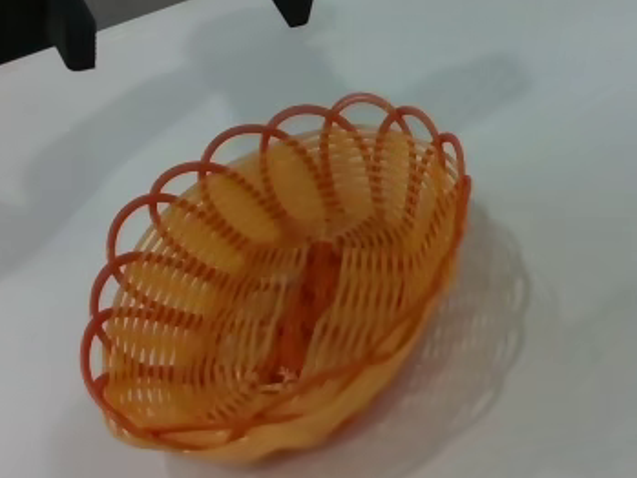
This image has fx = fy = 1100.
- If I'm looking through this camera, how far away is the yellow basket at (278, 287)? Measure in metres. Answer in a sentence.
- Seen from the camera, the yellow basket at (278, 287) lies at a depth of 0.461 m.
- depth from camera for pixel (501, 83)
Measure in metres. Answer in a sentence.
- Measured from the camera, pixel (501, 83) is 0.563 m away.
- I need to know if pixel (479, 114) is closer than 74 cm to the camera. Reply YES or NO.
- YES.
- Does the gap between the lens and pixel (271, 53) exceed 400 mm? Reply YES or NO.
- YES.
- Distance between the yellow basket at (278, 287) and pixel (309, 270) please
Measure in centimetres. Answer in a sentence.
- Going straight from the yellow basket at (278, 287) to pixel (309, 270) covers 1.5 cm.
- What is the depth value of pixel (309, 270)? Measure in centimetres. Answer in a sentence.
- Pixel (309, 270) sits 46.5 cm from the camera.
